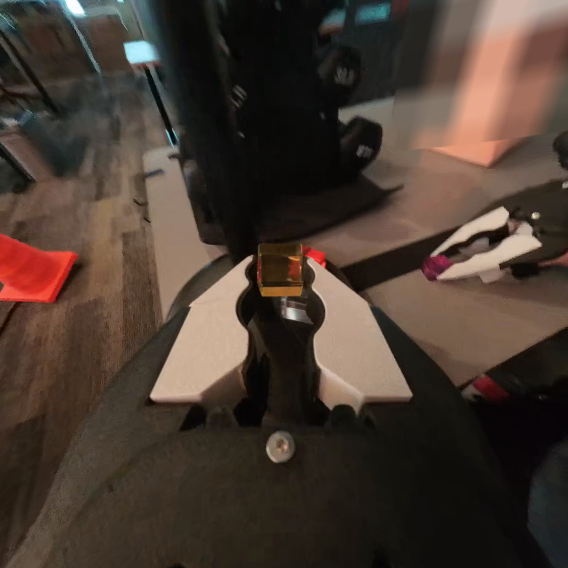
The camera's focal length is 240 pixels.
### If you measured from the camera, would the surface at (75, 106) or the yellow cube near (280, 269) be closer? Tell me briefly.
The yellow cube near (280, 269) sits closer.

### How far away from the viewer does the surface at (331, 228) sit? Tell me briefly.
The camera is 16.0 inches from the surface at (331, 228).

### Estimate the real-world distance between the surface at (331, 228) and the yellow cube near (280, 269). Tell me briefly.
Best guess: 11.9 inches.

